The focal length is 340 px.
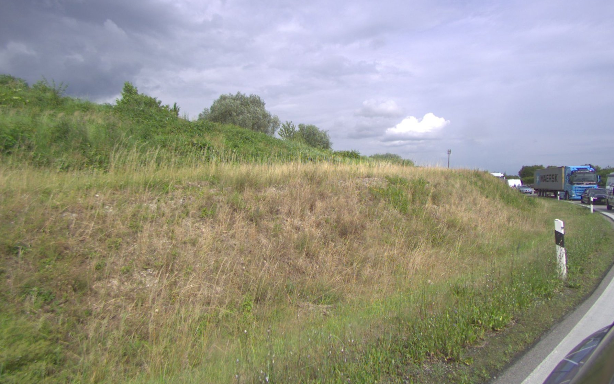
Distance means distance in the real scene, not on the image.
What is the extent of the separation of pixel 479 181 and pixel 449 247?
48.3ft

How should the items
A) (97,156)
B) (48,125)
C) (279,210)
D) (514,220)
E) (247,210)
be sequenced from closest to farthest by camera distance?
1. (247,210)
2. (279,210)
3. (97,156)
4. (48,125)
5. (514,220)

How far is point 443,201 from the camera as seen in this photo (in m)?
13.3

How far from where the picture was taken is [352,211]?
924 centimetres

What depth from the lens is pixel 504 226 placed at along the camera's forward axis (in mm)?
14279

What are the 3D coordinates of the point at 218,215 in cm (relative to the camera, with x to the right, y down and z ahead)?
(-174, 43, 667)

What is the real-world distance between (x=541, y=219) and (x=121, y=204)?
19.3 metres

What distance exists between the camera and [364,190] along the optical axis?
10.6 m

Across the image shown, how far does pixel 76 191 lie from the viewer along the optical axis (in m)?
5.84

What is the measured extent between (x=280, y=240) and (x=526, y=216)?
1463 cm

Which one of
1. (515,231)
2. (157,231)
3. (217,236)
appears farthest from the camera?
(515,231)

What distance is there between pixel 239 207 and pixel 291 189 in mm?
1962

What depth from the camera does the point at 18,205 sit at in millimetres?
4982

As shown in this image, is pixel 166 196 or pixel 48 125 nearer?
pixel 166 196

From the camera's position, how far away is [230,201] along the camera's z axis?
23.6 feet

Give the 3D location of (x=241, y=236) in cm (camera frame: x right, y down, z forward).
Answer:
(-125, 81, 651)

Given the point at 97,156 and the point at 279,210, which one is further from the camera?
the point at 97,156

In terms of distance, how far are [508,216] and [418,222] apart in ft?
28.4

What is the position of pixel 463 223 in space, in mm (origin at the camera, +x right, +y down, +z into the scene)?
(5337, 1033, 11751)

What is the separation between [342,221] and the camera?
845 centimetres

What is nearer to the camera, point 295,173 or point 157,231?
point 157,231

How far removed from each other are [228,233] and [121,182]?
2553 millimetres

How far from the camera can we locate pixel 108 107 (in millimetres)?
19388
